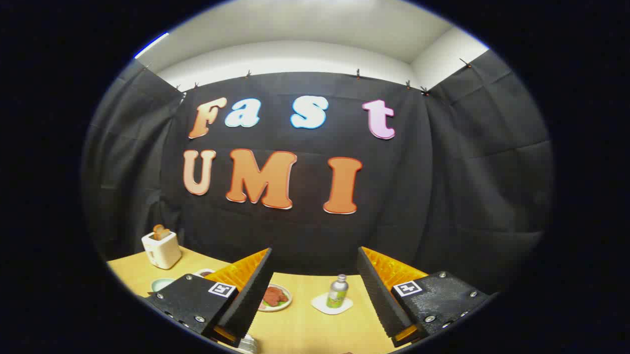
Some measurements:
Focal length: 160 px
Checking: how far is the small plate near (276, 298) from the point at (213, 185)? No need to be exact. 739 mm
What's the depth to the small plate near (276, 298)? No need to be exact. 418 mm
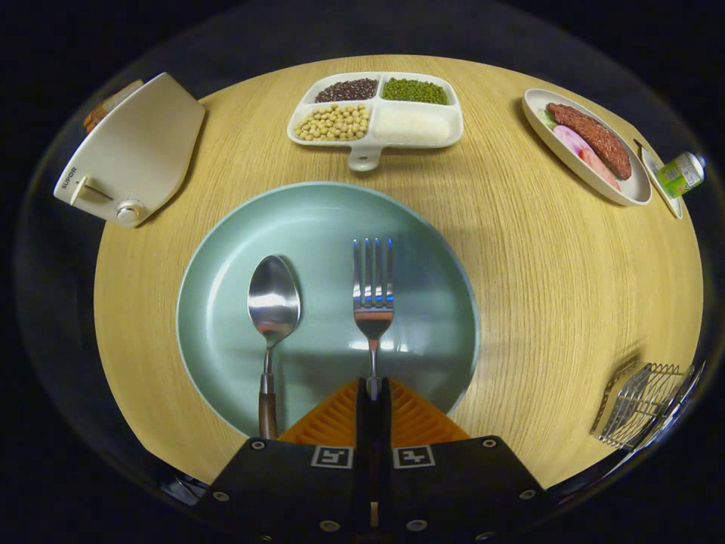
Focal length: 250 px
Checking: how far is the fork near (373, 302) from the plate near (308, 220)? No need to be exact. 82 mm
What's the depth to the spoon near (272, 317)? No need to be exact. 154 mm
